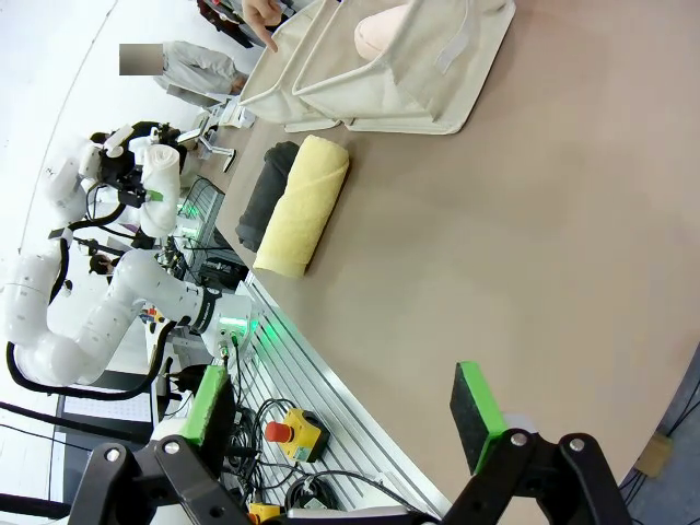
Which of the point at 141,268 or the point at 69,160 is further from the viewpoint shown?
the point at 141,268

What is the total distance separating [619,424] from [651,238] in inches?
5.30

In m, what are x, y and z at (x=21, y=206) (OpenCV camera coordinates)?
(-3.983, -0.771, 3.556)

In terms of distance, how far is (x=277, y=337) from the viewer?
0.93 m

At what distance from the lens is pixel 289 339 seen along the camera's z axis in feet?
2.92

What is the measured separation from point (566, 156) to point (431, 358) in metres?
0.23

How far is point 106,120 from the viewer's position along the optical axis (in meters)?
3.99

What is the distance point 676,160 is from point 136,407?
4.665 feet

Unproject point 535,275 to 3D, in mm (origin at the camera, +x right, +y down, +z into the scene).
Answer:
(153, 4, 307)

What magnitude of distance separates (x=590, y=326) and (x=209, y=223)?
2011mm

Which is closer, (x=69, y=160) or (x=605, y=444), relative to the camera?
(x=605, y=444)

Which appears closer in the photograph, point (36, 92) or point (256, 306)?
point (256, 306)

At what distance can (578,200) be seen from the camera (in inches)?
11.35

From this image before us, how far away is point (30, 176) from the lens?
11.711 feet

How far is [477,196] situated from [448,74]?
145 millimetres

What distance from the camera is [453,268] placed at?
382mm

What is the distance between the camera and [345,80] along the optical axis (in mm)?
416

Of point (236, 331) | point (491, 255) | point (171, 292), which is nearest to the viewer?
point (491, 255)

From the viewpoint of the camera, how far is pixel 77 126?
3806mm

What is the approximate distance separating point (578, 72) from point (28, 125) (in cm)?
540.6

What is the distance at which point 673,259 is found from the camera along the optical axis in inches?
8.37

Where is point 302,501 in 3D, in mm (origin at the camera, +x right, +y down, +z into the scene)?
(-89, 421, 634)

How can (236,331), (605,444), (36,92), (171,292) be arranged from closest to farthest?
(605,444) < (171,292) < (236,331) < (36,92)
